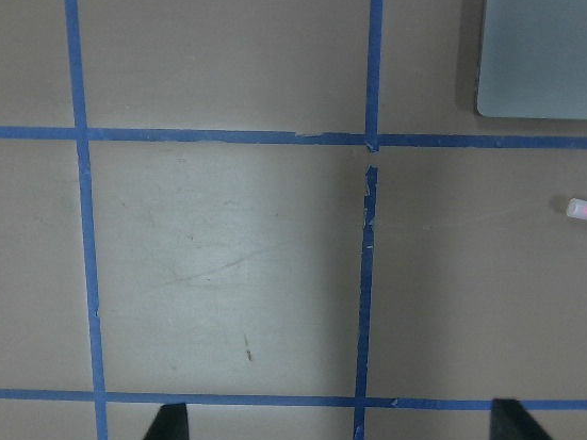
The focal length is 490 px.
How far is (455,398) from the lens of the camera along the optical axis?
45.3 cm

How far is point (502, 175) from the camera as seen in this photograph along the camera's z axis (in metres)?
0.414

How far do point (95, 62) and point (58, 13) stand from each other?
0.046 meters

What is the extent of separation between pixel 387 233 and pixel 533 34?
0.192 m

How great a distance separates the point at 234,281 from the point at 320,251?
0.080 metres

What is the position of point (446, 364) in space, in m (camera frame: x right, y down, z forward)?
(0.140, 0.132, 0.447)

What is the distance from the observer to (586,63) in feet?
1.269

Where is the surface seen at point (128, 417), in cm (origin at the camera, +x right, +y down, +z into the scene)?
(-15.6, 18.6, 46.3)

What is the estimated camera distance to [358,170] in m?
0.416

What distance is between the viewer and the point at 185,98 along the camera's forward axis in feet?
1.336

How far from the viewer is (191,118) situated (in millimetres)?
410

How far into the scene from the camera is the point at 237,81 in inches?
15.90

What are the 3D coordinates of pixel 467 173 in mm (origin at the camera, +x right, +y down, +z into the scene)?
(146, -39, 414)

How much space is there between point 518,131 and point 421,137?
0.261ft

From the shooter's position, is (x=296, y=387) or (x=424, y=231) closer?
(x=424, y=231)

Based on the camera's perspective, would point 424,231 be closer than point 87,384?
Yes

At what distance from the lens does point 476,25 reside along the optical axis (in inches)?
15.43

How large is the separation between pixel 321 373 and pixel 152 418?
165 millimetres

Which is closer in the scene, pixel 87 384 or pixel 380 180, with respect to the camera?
pixel 380 180

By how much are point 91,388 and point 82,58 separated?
0.963 feet

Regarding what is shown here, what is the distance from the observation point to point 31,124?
1.357 ft
